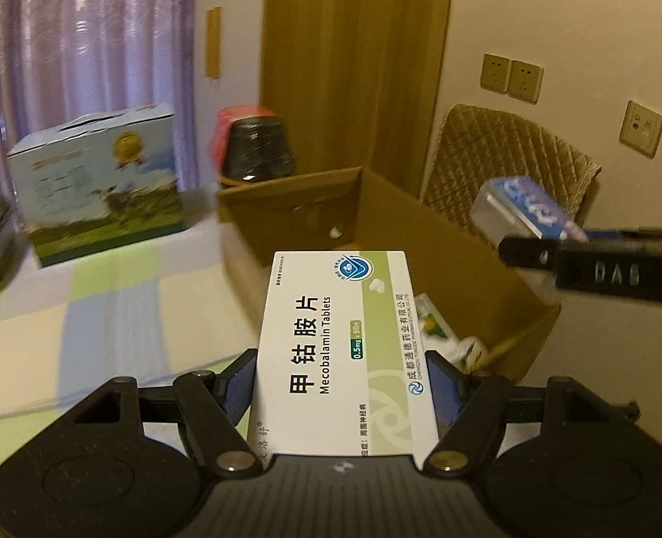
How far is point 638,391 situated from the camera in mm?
572

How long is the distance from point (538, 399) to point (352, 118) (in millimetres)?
830

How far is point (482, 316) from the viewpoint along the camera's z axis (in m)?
0.37

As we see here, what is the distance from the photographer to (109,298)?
43.4 centimetres

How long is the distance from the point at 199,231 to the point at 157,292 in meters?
0.16

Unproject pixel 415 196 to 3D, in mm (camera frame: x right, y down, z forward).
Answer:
(253, -218, 1063)

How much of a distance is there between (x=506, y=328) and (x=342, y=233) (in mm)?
292

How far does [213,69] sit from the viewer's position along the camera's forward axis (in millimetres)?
908

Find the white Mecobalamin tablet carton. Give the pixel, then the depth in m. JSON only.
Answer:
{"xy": [340, 343], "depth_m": 0.148}

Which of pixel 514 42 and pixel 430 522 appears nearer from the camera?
pixel 430 522

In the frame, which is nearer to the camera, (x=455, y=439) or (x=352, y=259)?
(x=455, y=439)

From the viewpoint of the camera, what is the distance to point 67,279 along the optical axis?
0.46 metres

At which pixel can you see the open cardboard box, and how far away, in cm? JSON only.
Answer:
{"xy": [448, 260], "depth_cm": 39.8}

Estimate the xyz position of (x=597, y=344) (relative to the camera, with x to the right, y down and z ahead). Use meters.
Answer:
(0.612, 0.176, 0.661)

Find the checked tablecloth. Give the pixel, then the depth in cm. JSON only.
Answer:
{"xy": [82, 309], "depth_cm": 41.0}

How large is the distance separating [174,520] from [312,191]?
45.8cm

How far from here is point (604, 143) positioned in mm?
546

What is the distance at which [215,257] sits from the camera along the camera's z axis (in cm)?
52.6

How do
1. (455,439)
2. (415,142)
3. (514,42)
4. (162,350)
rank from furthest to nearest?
(415,142) > (514,42) > (162,350) > (455,439)

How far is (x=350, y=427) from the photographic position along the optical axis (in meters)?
0.12
